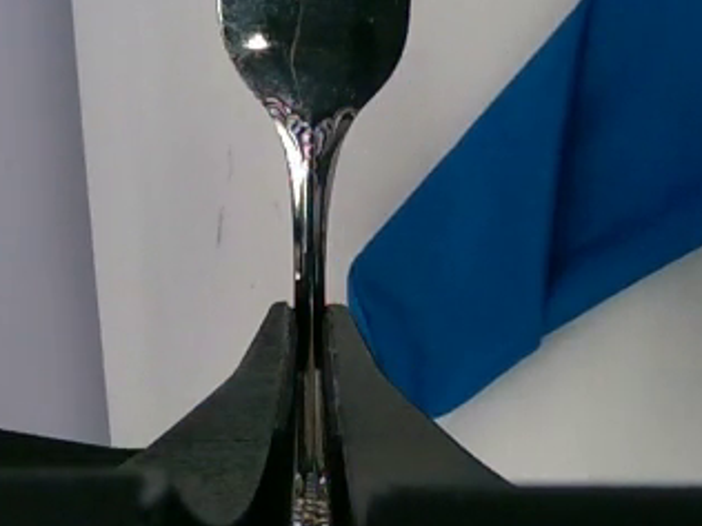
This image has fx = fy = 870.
How far does the camera sit from the fork near column 305, row 49?
1. 27 cm
2. 14 cm
2. 14 cm

What distance is there between the fork near column 305, row 49 and the surface at column 172, row 371?
1. 10 cm
2. 49 cm
3. 5 cm
4. 23 cm
2. 49 cm

Calculate the distance from the surface at column 467, row 109 to the surface at column 380, row 223.
1. 15 cm
2. 8 cm
2. 8 cm

What depth would a depth sensor at the camera report for the surface at column 83, row 32?
1. 121 cm
2. 222 cm
3. 66 cm
4. 36 cm
3. 66 cm

distance from camera to the surface at column 269, row 260?
1. 95 cm
2. 49 cm
2. 49 cm

How much is the distance from the surface at column 269, row 260 to the surface at column 565, row 98?
1. 15 cm
2. 36 cm
3. 23 cm
4. 56 cm
3. 23 cm

